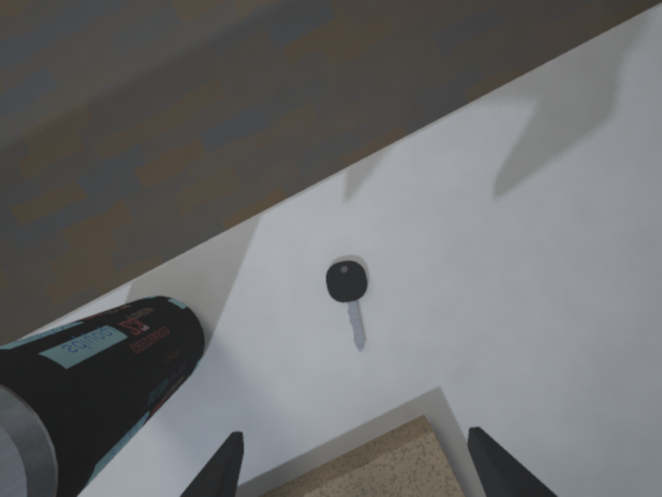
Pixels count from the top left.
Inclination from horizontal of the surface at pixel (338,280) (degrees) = 0
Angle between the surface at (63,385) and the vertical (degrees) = 0
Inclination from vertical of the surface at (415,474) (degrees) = 90
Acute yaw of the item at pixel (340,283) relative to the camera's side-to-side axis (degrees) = 79
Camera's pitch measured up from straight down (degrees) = 2
